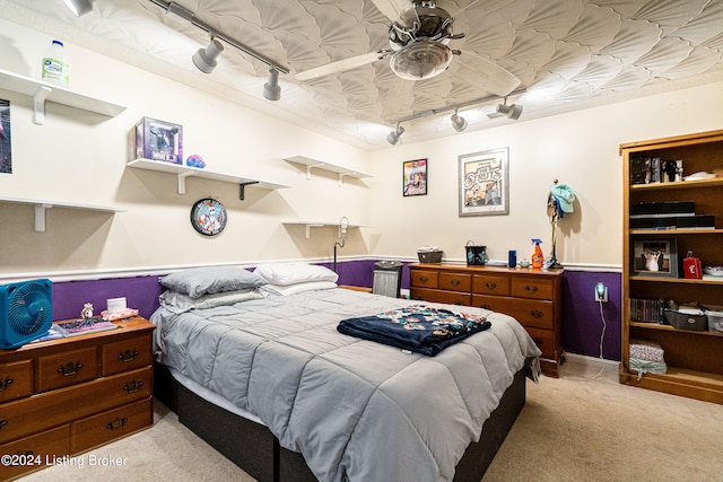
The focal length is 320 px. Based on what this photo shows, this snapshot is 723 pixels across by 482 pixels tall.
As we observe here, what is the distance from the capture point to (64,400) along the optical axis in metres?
1.84

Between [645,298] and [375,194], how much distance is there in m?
3.37

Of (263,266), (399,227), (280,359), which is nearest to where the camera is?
(280,359)

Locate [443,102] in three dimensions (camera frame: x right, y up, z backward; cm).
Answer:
(82, 139, -322)

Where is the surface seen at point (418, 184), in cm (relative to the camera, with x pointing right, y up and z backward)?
(80, 79, -452)

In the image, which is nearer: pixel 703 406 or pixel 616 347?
pixel 703 406

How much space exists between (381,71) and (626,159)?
232cm

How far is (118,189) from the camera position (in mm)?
2482

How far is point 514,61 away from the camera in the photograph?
8.11 feet

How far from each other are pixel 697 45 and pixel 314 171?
11.6ft

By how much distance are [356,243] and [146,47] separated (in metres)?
3.18

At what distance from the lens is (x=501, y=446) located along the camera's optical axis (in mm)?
1991

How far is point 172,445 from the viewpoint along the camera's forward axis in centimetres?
199

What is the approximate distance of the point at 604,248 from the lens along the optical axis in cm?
328

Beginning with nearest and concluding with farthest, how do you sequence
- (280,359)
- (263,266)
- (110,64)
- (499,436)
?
(280,359) → (499,436) → (110,64) → (263,266)

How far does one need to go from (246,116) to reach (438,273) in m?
2.69

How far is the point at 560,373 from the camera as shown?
313 centimetres

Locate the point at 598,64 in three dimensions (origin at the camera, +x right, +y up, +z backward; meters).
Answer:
(1.85, 1.38, -2.52)

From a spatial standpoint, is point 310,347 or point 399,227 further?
point 399,227

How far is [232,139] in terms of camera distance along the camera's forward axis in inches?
127

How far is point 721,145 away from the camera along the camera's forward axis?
2775 millimetres

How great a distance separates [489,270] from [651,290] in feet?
4.87

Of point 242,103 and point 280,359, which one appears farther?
point 242,103
